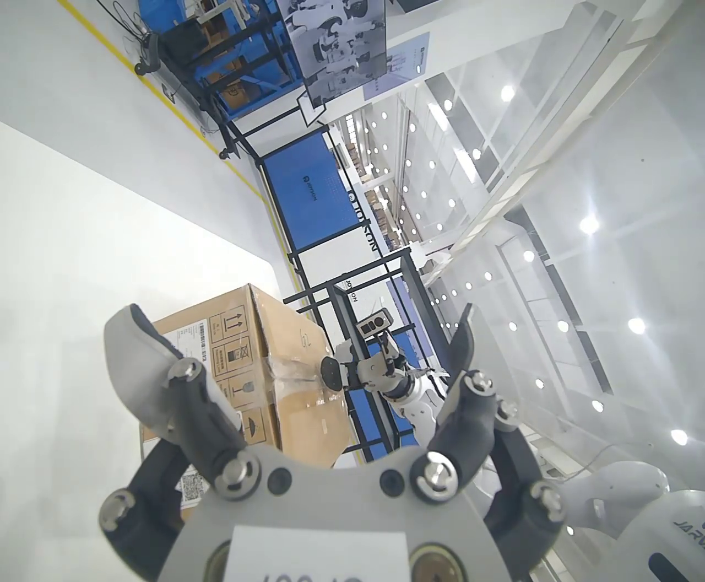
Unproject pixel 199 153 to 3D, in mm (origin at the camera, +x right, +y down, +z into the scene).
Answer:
(-1149, -1189, 2143)

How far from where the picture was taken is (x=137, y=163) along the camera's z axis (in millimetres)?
1374

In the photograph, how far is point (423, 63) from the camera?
308.9 centimetres

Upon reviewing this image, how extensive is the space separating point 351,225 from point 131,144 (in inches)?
92.81

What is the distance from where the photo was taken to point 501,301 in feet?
17.80

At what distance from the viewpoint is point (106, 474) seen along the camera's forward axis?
0.748ft

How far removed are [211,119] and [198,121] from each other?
374 mm

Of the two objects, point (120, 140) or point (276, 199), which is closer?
point (120, 140)

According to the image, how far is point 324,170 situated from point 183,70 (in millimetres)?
1870

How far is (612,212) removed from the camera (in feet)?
11.32

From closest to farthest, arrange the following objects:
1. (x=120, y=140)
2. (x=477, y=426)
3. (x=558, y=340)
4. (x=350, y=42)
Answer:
(x=477, y=426) < (x=120, y=140) < (x=350, y=42) < (x=558, y=340)

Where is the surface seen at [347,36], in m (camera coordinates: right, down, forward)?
(0.090, -2.101, 2.019)

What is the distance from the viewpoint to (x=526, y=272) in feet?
15.62

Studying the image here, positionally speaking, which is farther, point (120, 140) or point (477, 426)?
point (120, 140)

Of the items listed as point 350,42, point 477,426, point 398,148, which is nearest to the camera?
point 477,426

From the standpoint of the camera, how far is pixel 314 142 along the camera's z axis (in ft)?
11.79

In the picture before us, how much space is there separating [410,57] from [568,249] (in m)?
3.77

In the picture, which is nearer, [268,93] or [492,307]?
[268,93]

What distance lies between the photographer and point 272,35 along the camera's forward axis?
6.424 feet

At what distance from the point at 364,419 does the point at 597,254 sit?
4.24 m

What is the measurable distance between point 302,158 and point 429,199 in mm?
3167

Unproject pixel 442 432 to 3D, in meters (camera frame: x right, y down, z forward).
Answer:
(0.029, 0.037, 0.070)

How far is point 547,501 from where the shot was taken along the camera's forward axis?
6.1cm
